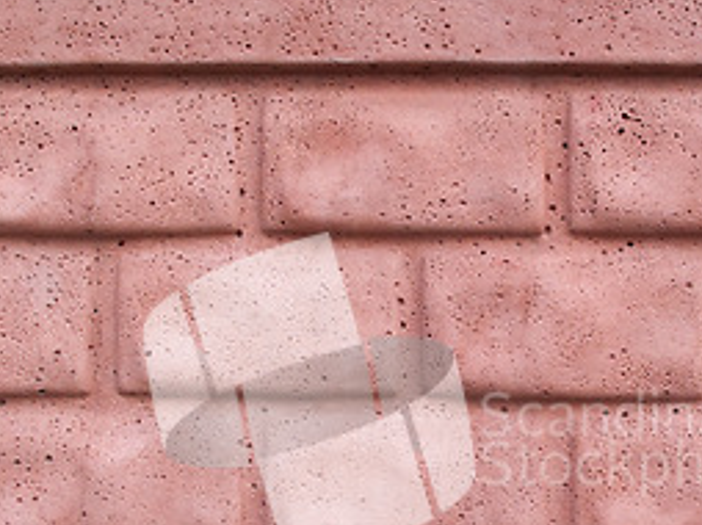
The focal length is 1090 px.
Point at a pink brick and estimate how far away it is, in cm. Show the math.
Pixel: (183, 263)
Endpoints: (117, 299), (418, 280)
Apparent span = sqrt((418 - 117)^2 + (299 - 280)^2) = 302 px
Actual span: about 22.0 cm
Distance from the camera = focal length * actual span / apparent span = 1090 * 22.0 / 302 = 79.4 cm
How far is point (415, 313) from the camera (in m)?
0.797
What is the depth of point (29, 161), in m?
0.800
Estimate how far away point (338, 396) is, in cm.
79.8
